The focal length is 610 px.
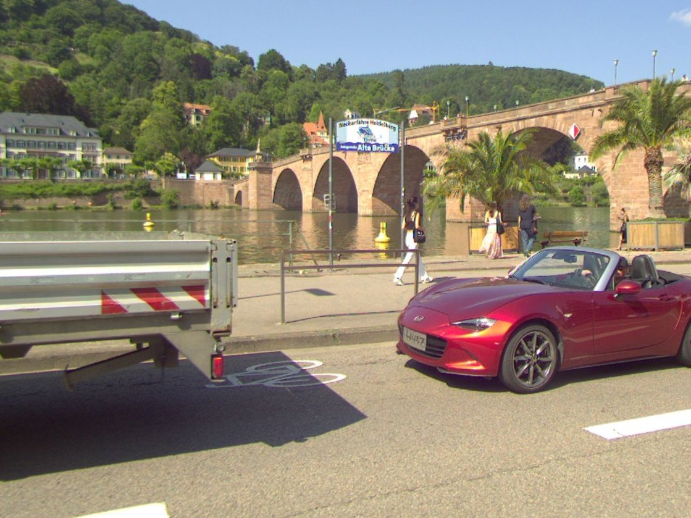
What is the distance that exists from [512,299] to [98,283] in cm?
343

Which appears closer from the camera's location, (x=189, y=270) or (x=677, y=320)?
(x=189, y=270)

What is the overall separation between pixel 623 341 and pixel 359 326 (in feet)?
10.3

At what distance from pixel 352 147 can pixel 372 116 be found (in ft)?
2.69

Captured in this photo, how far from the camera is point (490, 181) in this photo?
1963 cm

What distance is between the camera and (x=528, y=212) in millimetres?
16114

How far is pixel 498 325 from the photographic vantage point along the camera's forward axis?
5.22 metres

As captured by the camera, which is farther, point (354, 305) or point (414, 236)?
point (414, 236)

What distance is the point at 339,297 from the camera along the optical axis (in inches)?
379

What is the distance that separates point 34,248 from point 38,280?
2.47 m

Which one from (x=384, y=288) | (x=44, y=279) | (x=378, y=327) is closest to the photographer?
(x=44, y=279)

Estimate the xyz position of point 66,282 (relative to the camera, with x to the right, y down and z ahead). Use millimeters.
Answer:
(-1500, 116, 3407)

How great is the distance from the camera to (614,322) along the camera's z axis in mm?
5731

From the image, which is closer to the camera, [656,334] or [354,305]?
[656,334]

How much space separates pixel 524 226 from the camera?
16.0 metres

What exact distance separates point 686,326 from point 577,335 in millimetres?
1570

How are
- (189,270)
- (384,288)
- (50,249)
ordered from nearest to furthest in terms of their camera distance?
(189,270) < (50,249) < (384,288)

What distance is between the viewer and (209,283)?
371cm

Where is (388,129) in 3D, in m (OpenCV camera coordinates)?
(0.98, -2.81, 13.49)

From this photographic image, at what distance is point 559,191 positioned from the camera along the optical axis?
2008 centimetres

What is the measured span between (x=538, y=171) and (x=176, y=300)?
17710 millimetres

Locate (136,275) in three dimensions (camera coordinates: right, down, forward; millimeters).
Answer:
(-1176, 88, 3540)

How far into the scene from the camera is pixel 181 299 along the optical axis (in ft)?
12.2
